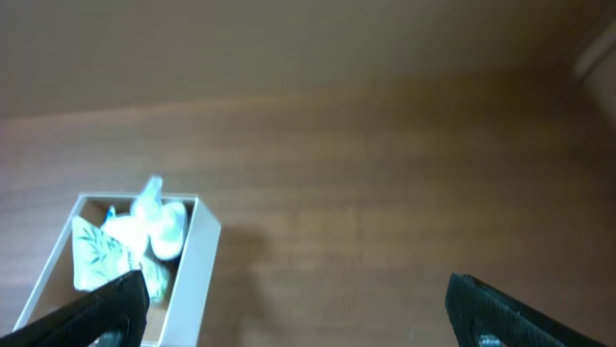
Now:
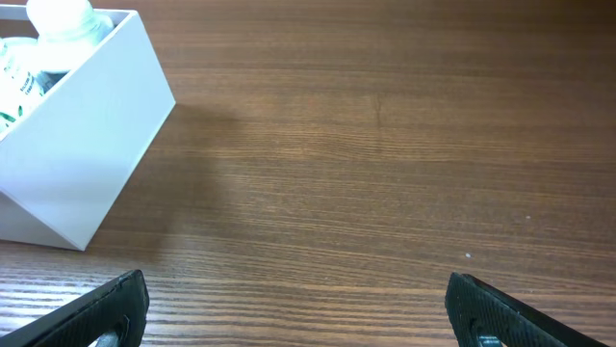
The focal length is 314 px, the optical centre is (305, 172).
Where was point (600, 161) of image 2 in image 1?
[498, 255]
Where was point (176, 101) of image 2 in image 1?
[220, 224]
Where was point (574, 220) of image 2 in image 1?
hidden
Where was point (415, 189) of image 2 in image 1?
[381, 289]
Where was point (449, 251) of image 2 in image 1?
[400, 332]
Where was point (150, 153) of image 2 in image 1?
[214, 273]
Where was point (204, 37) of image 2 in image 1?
[226, 152]
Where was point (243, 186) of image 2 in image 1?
[277, 295]
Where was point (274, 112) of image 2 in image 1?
[288, 229]
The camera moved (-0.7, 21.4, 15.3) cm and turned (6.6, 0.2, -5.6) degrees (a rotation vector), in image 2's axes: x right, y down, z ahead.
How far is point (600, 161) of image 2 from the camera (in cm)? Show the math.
In image 1: (498, 255)
Lens distortion: small
With the camera's turn undone = (498, 255) rotated by (-6.6, -0.2, 5.6) degrees = (493, 314)
Parallax in y = 314 − 161 = 153 px
Pixels from centre = 314 − 172 = 142 px
Depth = (focal length × move down − pixels from centre × move ahead) / parallax = (314 × 21.4 − 142 × 15.3) / 153 = (6719.6 − 2172.6) / 153 = 4547 / 153 = 29.7 cm
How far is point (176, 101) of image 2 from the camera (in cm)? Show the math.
In image 1: (220, 224)
Lens distortion: small
With the camera's turn undone = (220, 224) rotated by (-6.6, -0.2, 5.6) degrees = (210, 253)
Parallax in y = 253 − 101 = 152 px
Pixels from centre = 253 − 172 = 81 px
Depth = (focal length × move down − pixels from centre × move ahead) / parallax = (314 × 21.4 − 81 × 15.3) / 152 = (6719.6 − 1239.3) / 152 = 5480.3 / 152 = 36.1 cm
